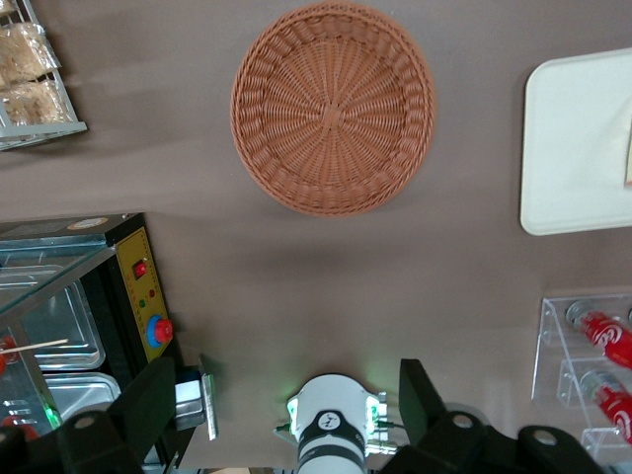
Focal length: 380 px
Prompt: Which lies at a shorter distance from the camera: the empty basket at (334, 107) or the spot at pixel (106, 384)?
Response: the empty basket at (334, 107)

Prompt: how far away is the spot at pixel (415, 434) from the camera in this shot
(in inches)
Response: 5 in

Prompt: What's the camera depth reading for the spot at pixel (275, 76)? (in inches)
Response: 23 in

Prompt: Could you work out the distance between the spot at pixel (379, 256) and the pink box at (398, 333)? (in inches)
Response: no pink box in view

